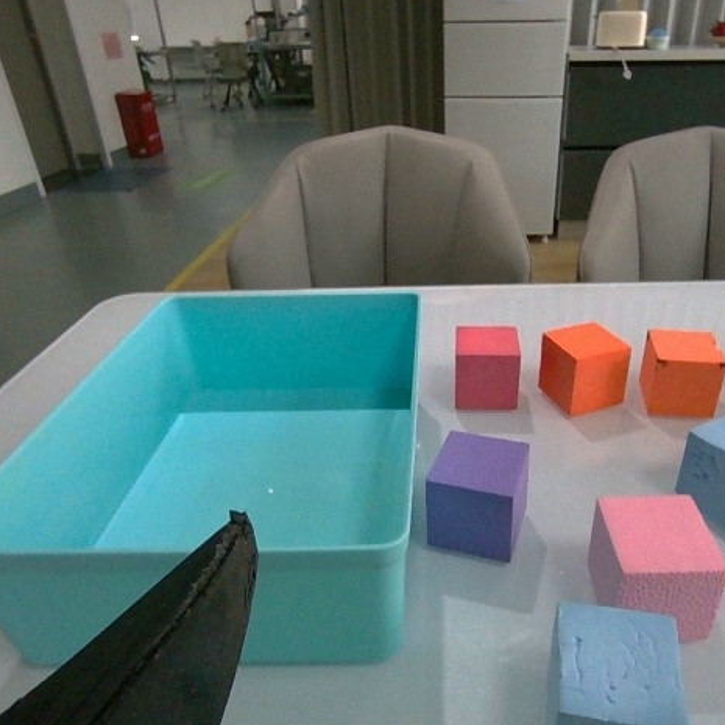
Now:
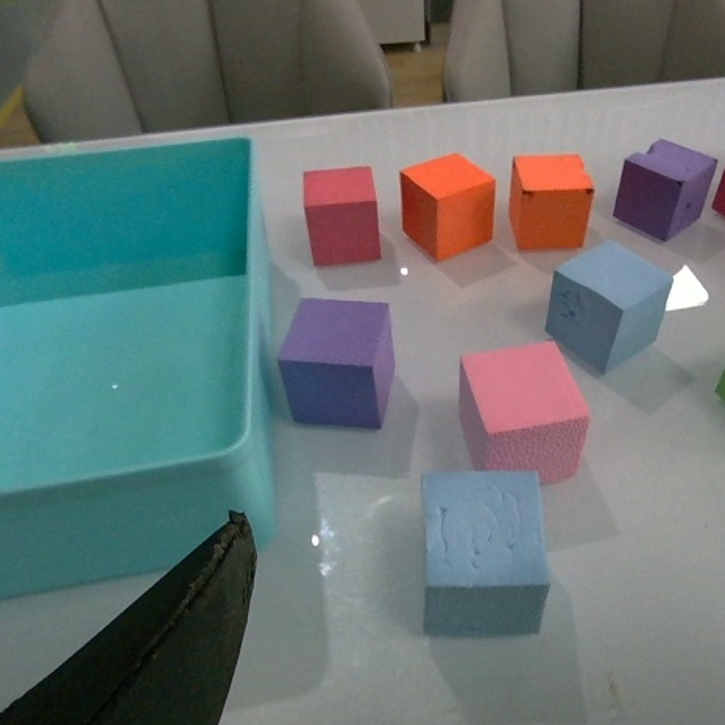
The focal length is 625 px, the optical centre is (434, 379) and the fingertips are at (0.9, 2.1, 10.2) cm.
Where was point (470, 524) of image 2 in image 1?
[605, 658]
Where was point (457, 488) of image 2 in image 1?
[593, 621]
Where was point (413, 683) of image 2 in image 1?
out of view
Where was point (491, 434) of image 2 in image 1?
[627, 574]
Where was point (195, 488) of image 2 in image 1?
[332, 581]
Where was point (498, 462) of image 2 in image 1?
[630, 605]
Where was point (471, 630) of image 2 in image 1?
out of view
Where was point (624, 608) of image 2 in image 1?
out of view
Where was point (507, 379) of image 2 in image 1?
[644, 524]
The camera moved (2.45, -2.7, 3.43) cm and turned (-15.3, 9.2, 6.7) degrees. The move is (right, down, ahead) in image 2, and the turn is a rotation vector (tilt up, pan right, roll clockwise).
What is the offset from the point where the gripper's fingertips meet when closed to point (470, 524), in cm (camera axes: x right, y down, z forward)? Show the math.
In image 1: (605, 658)
Lens distortion: small
With the camera's turn undone = (605, 658) rotated by (15.3, -9.2, -6.7) degrees = (511, 456)
Disparity in y = 456 − 524 = -68 px
Pixels from centre = 456 − 379 = 77 px
Depth = (focal length × move down − pixels from centre × move ahead) / disparity = (625 × (-2.7) − 77 × 3.43) / (-68) = (-1687.5 − 264.11) / (-68) = -1951.61 / (-68) = 28.7 cm
Right of the camera = (x − centre x) × depth / focal length = (470 − 434) × 28.7 / 625 = 1.7 cm
Down from the camera = (y − centre y) × depth / focal length = (524 − 379) × 28.7 / 625 = 6.7 cm
Offset = (right, down, depth) − fingertips = (1.7, 6.7, 28.7) − (0.9, 2.1, 10.2) = (0.8, 4.6, 18.5) cm
Would closing now pinch that exact spot? no
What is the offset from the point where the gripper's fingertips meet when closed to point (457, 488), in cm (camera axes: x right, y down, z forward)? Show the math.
In image 1: (593, 621)
Lens distortion: small
With the camera's turn undone = (593, 621) rotated by (15.3, -9.2, -6.7) degrees = (498, 427)
Disparity in y = 427 − 488 = -61 px
Pixels from centre = 427 − 379 = 48 px
Depth = (focal length × move down − pixels from centre × move ahead) / disparity = (625 × (-2.7) − 48 × 3.43) / (-61) = (-1687.5 − 164.64) / (-61) = -1852.14 / (-61) = 30.4 cm
Right of the camera = (x − centre x) × depth / focal length = (457 − 434) × 30.4 / 625 = 1.1 cm
Down from the camera = (y − centre y) × depth / focal length = (488 − 379) × 30.4 / 625 = 5.3 cm
Offset = (right, down, depth) − fingertips = (1.1, 5.3, 30.4) − (0.9, 2.1, 10.2) = (0.2, 3.2, 20.2) cm
Would closing now pinch that exact spot? no
